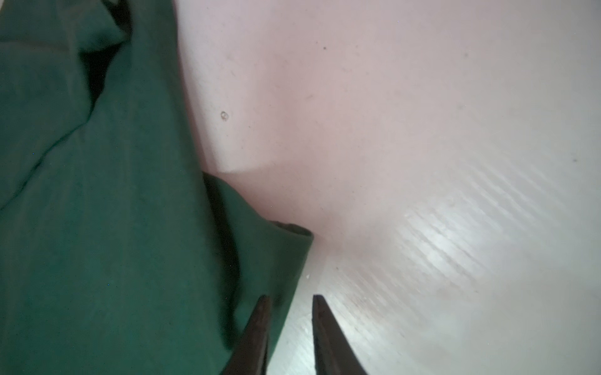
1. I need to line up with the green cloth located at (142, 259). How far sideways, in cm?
9.0 to the left
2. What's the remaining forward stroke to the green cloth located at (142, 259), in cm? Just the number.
3.8
